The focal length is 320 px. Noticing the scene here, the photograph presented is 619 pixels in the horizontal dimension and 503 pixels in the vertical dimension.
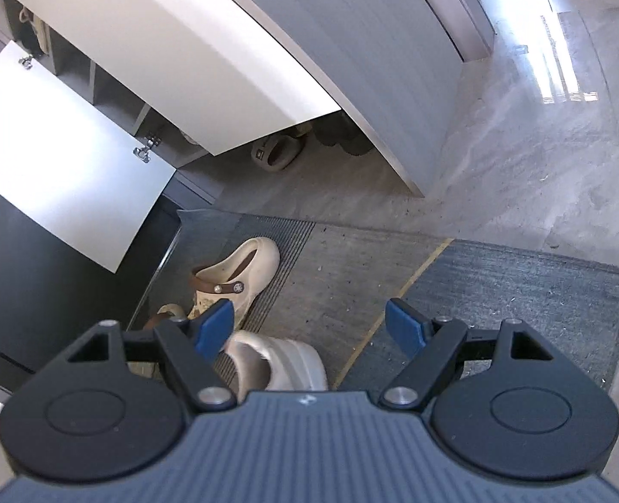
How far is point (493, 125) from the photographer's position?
365mm

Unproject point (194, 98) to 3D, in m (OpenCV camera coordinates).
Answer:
(-0.176, -0.231, 0.428)

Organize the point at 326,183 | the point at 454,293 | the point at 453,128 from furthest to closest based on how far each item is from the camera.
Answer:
the point at 326,183, the point at 453,128, the point at 454,293

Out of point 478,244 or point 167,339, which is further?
point 478,244

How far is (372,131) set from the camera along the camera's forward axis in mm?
335

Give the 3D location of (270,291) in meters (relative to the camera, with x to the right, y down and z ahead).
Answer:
(-0.064, 0.065, 0.523)

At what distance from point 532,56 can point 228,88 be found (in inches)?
19.16

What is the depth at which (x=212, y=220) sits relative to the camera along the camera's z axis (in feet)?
2.921

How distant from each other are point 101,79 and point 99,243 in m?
0.463

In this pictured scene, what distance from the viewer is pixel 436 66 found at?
1.361 feet

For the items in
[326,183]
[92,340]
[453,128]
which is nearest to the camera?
[92,340]

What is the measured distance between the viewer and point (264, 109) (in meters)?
0.399

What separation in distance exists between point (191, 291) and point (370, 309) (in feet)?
1.738

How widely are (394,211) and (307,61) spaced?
22.9cm

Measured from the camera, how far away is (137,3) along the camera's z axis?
0.256 meters

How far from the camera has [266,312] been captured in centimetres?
50.1

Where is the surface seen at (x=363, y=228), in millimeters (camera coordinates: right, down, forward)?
(77, -32, 449)

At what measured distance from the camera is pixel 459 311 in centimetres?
28.9

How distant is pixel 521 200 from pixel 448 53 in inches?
12.69

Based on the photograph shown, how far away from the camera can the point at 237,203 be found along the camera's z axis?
0.828m

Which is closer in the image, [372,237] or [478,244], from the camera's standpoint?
[478,244]

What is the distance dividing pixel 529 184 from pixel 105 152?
0.968 metres

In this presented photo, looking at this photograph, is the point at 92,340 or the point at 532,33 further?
the point at 532,33
